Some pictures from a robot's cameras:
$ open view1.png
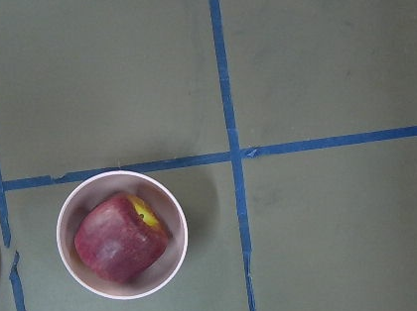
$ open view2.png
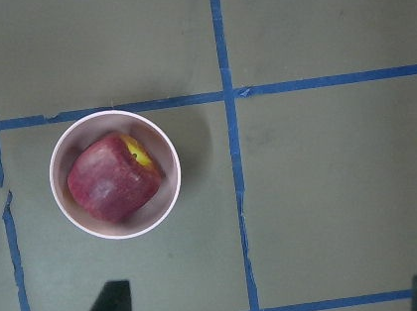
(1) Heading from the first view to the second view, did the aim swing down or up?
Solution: Down.
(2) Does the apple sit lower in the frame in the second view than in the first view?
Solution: No.
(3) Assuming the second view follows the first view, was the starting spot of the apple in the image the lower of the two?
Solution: Yes.
